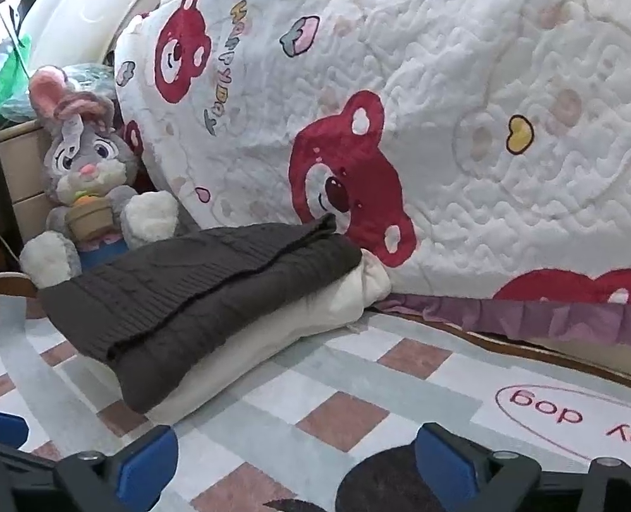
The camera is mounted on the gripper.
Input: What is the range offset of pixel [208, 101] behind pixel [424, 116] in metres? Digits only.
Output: 0.299
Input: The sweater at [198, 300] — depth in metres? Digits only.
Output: 0.488
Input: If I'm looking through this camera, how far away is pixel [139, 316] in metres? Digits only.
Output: 0.466
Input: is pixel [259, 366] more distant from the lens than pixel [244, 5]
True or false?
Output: false
